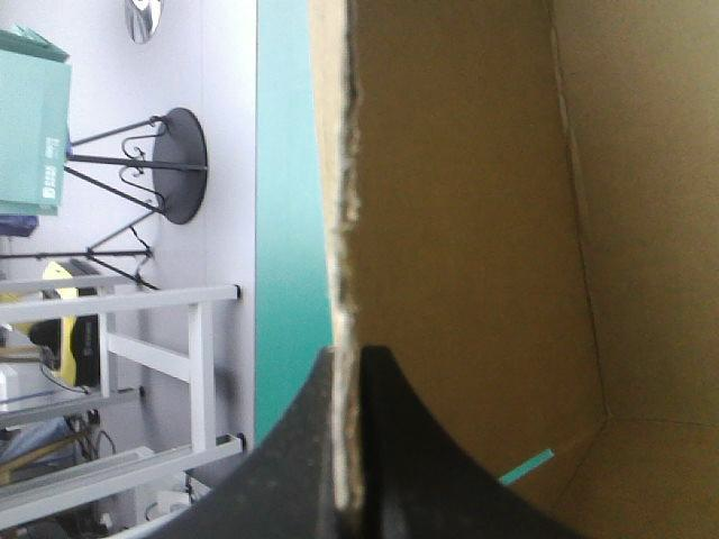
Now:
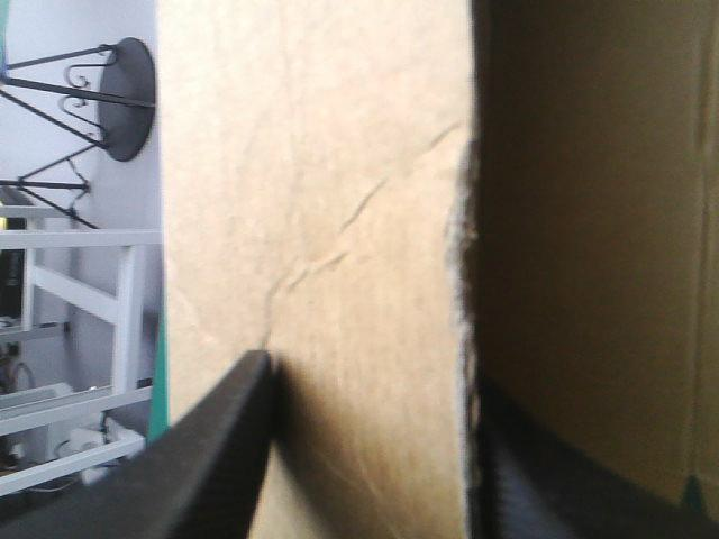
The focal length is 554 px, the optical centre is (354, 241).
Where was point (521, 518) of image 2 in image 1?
on the gripper
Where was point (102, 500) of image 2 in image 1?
on the gripper
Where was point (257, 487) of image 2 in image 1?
on the gripper
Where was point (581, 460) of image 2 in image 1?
on the gripper
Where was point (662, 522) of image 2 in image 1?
on the gripper
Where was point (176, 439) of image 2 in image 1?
on the gripper
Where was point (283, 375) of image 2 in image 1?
moved
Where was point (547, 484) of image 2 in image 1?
on the gripper
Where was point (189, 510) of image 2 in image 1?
on the gripper
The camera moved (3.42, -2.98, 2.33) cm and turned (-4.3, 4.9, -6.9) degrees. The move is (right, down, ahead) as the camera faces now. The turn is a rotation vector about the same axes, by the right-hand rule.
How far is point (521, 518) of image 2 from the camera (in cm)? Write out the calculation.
Same point in image 1: it moves with the camera, so can't triangulate
Estimated depth ≈ 6.5 cm
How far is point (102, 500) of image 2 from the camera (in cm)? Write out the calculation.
Same point in image 1: it moves with the camera, so can't triangulate
Estimated depth ≈ 6.5 cm
